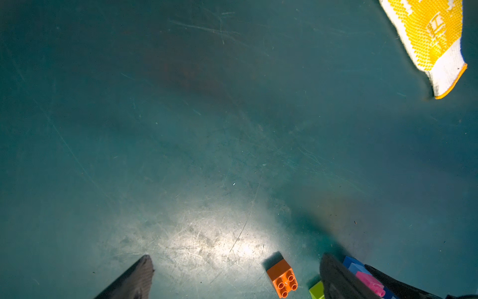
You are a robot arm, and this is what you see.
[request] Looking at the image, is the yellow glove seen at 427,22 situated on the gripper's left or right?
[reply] Right!
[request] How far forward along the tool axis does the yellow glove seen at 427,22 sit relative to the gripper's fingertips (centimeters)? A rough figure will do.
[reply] 23 cm in the pointing direction.
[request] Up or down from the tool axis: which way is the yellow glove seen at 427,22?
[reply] Shift up.
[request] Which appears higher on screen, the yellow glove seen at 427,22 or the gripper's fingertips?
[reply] In the picture, the yellow glove seen at 427,22 appears higher than the gripper's fingertips.
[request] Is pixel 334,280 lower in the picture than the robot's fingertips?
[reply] Yes.
